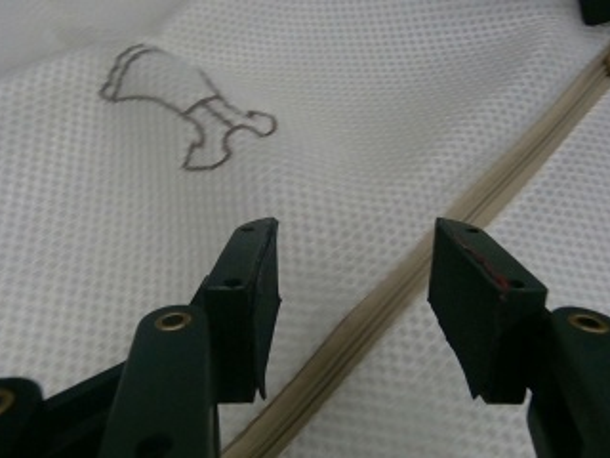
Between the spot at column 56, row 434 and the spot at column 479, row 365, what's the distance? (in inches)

Somewhere around 2.8 inches.

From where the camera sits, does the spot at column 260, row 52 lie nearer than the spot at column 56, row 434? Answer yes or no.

no

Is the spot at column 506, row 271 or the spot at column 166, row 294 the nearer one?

the spot at column 506, row 271

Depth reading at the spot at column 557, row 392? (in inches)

The depth is 2.6 inches.

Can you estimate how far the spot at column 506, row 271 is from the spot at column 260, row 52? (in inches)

Estimated: 7.9 inches.

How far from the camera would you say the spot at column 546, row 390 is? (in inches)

About 2.7 inches from the camera.

